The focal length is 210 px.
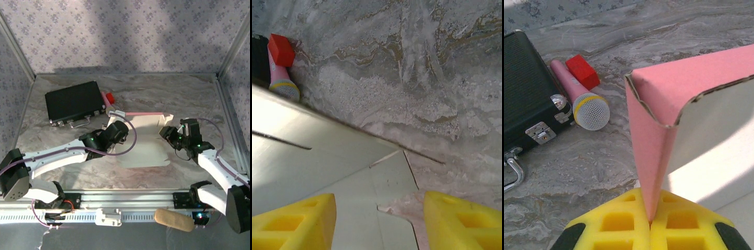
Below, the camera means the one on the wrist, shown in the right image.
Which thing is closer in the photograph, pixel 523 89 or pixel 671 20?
pixel 523 89

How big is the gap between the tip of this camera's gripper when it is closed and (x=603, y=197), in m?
0.189

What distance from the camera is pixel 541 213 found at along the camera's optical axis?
271 millimetres

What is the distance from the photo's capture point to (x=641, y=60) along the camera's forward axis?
1.247ft

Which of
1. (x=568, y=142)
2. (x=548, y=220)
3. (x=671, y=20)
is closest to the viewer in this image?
(x=548, y=220)

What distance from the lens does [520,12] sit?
477mm

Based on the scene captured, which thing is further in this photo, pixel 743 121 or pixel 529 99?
pixel 529 99

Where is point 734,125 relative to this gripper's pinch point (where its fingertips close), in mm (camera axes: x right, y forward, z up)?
(46, 11, 35)

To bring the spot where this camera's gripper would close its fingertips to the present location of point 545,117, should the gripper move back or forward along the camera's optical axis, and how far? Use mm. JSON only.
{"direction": "forward", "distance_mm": 188}

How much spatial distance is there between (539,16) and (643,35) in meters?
0.261

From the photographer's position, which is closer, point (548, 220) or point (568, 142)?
point (548, 220)

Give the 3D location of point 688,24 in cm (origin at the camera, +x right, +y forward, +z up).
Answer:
(12.3, 41.2, 20.9)

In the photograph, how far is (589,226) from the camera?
0.063 meters

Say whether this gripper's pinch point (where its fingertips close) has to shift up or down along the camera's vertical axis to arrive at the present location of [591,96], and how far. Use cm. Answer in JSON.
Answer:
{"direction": "up", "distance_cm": 7.5}

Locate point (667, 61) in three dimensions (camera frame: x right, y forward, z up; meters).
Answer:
(0.070, 0.369, 0.117)

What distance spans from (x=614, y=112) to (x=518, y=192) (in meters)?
0.175

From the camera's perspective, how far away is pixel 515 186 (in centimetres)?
29.0

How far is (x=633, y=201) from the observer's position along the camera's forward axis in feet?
0.257

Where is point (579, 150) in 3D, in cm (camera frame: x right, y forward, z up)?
(-7.2, 30.7, -3.8)

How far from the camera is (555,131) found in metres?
0.306

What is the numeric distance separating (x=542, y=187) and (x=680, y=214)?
263 millimetres

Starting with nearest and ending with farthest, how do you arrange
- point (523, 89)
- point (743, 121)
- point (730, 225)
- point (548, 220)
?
point (730, 225) < point (743, 121) < point (548, 220) < point (523, 89)

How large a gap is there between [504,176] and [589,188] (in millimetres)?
130

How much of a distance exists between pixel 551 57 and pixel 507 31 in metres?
0.176

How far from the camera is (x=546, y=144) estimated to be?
1.055ft

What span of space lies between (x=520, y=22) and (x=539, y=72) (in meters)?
0.279

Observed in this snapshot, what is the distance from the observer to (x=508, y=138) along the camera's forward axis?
27.2cm
